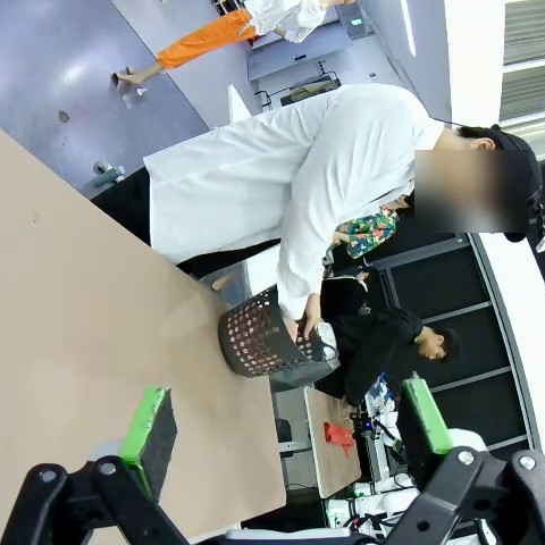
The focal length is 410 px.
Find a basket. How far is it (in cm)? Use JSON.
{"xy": [258, 346], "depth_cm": 99.3}
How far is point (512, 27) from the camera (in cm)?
286.2
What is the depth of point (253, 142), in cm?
83.7
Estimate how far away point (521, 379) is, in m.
3.979
